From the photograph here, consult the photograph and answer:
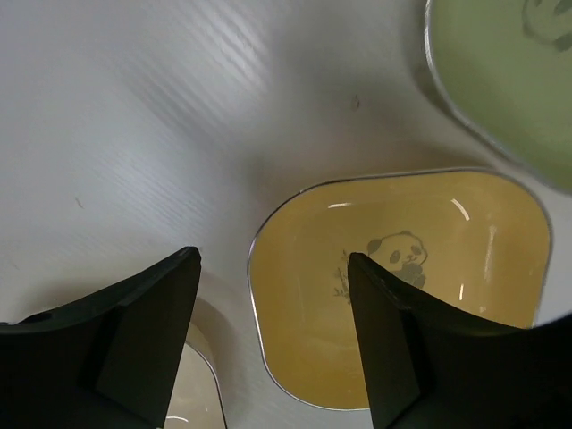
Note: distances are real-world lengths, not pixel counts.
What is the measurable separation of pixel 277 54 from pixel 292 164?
53 mm

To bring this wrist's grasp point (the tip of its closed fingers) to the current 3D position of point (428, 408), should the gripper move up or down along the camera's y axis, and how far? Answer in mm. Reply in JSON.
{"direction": "down", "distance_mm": 21}

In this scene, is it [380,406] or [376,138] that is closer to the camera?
[380,406]

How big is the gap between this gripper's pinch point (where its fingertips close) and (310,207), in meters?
0.046

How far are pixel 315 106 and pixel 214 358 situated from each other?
17.4cm

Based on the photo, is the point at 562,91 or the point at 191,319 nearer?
the point at 562,91

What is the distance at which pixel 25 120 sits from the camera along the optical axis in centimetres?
17.5

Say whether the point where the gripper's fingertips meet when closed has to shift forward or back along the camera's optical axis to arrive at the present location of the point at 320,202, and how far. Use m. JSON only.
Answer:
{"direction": "forward", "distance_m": 0.035}

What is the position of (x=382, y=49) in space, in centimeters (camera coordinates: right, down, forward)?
(4.4, -7.7, 16.0)

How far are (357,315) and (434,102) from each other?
11.1 cm

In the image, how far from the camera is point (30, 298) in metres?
0.219

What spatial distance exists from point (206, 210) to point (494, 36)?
0.162 meters

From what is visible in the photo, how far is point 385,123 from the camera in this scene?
0.569ft

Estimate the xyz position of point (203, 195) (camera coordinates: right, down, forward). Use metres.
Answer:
(-0.045, -0.012, 0.190)

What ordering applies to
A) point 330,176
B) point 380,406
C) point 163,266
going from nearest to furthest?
point 380,406 < point 163,266 < point 330,176

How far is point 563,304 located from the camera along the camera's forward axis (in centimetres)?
21.6

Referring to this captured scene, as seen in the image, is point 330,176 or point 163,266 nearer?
point 163,266

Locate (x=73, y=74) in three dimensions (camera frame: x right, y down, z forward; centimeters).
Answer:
(-10.1, -6.8, 16.6)

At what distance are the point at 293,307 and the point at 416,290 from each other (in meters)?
0.125

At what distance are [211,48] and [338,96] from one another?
0.063 meters

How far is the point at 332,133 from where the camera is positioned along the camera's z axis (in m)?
0.176

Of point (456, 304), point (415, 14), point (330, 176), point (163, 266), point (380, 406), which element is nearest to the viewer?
point (380, 406)

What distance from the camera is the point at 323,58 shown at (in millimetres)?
162

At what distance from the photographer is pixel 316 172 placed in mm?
184

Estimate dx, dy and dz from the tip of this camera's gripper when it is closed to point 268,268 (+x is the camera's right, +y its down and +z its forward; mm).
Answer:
(-3, 11, 40)

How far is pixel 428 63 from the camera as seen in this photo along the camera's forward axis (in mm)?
162

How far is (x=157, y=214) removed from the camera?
0.195 metres
